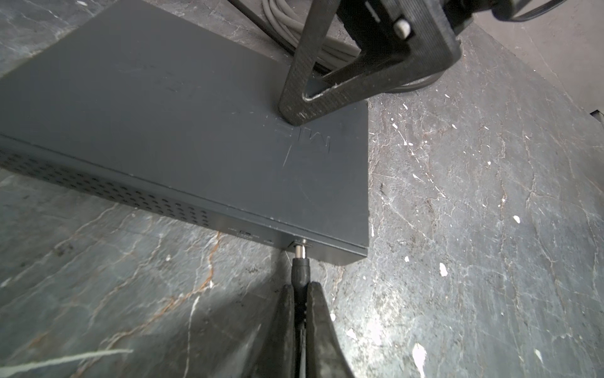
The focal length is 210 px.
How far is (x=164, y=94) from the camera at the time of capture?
10.4 centimetres

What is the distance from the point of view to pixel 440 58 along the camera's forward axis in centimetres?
8.9

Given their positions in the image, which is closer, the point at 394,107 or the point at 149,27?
the point at 149,27

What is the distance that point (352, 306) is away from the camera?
0.354 feet

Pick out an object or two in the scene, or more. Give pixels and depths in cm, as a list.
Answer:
- round port (299, 243): 9.5 cm
- plug (301, 268): 9.4 cm

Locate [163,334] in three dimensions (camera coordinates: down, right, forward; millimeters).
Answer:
(56, -53, 81)

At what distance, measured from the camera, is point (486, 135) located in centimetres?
24.0

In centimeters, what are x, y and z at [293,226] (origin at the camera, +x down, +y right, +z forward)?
(1.9, -0.3, 9.2)

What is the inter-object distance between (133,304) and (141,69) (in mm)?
102

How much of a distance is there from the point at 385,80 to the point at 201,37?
115 millimetres

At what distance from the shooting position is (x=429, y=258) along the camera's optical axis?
0.14 metres

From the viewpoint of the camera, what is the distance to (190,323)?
85 millimetres

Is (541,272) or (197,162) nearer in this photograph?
(197,162)

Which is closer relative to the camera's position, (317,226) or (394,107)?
(317,226)

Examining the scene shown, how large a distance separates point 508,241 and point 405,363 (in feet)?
0.45

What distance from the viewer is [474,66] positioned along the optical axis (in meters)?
0.33

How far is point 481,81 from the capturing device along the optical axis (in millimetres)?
311

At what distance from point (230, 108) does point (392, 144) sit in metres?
0.13
